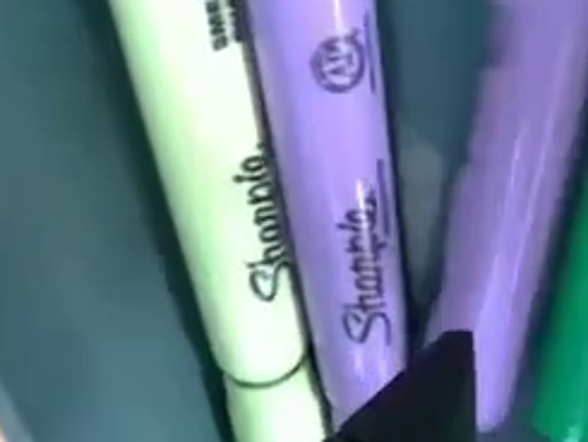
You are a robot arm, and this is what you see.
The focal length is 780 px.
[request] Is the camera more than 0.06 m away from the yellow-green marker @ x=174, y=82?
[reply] Yes
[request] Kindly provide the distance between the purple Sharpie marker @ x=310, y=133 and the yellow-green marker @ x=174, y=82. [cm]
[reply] 2.0 cm
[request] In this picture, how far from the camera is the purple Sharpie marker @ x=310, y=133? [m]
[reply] 0.119 m
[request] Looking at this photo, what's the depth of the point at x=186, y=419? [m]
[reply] 0.143 m
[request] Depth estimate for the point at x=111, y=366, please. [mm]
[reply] 124 mm
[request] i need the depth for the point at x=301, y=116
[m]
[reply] 0.118 m
